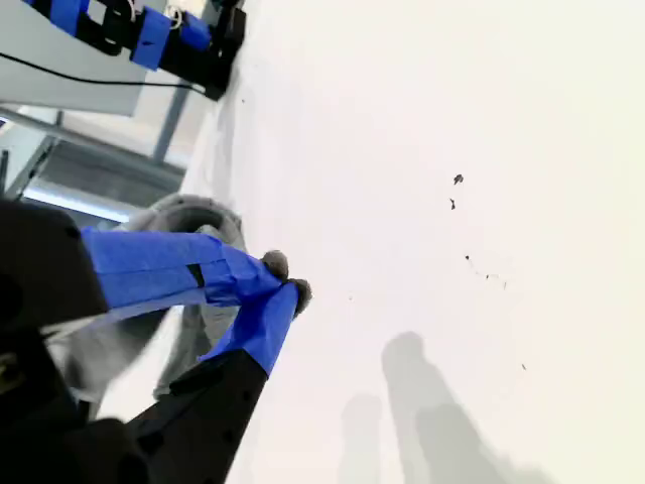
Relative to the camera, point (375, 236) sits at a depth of 18.0 cm.
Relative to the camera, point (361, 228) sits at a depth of 19.1 cm.
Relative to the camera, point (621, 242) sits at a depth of 10.0 cm.
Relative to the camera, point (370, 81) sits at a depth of 21.9 cm.
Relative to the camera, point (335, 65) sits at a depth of 26.1 cm.
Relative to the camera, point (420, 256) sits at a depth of 15.5 cm.
